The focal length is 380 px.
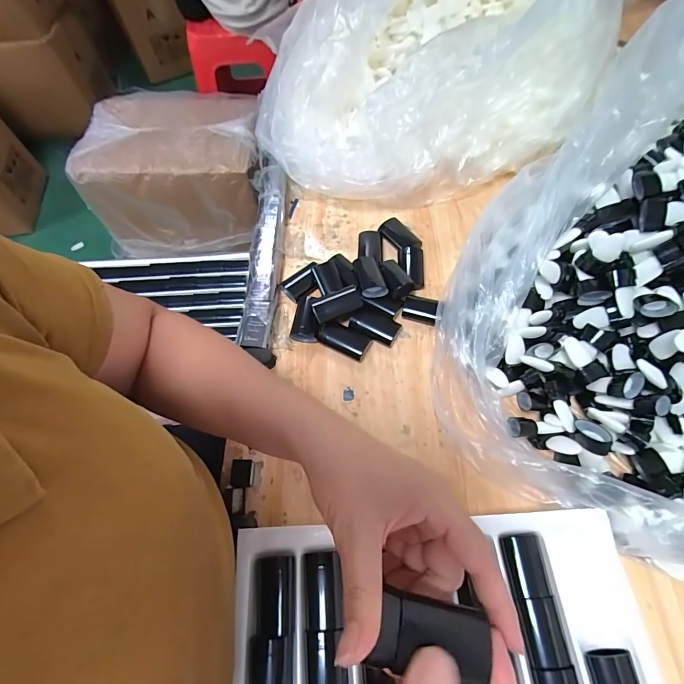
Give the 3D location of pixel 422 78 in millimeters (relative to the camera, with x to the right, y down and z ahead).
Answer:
(98, -321, 462)

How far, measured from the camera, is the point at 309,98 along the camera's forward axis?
577 millimetres

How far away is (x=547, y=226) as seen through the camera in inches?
16.44

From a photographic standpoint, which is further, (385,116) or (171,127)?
(171,127)

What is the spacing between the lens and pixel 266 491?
38.8 cm

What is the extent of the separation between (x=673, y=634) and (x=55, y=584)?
0.454 m

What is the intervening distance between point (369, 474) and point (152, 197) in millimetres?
1218

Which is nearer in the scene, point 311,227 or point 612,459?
point 612,459

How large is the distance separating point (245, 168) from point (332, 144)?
2.223 ft

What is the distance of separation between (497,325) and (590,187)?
0.185 m

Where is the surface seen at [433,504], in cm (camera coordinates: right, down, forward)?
(4.9, 8.7, 20.2)

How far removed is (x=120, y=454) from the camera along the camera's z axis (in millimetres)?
185

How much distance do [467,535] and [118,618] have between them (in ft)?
0.554

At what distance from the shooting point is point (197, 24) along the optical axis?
1324 millimetres

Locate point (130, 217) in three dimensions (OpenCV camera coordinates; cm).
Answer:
(-69.0, -40.6, 123.3)

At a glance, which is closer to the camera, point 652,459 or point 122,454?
point 122,454

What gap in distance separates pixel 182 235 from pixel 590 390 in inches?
49.67

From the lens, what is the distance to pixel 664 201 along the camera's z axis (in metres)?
0.398

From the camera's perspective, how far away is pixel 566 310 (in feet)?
1.422

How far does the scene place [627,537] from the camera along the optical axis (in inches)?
12.65

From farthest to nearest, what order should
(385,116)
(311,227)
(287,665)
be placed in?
(311,227), (385,116), (287,665)

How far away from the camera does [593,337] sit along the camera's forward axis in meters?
0.412

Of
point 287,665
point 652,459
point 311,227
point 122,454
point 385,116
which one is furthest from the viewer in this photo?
point 311,227
